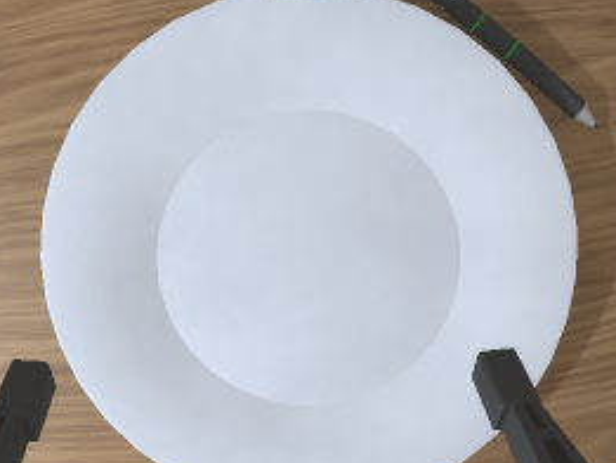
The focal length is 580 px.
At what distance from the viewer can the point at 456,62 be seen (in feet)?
0.723

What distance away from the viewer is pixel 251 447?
0.255 meters

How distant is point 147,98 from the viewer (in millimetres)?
226

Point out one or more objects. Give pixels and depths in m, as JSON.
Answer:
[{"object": "plate", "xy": [305, 244], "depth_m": 0.246}, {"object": "pen", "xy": [477, 24], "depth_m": 0.224}]

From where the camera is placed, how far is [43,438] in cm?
26.9

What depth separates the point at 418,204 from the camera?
243mm

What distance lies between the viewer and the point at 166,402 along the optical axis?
0.251 m
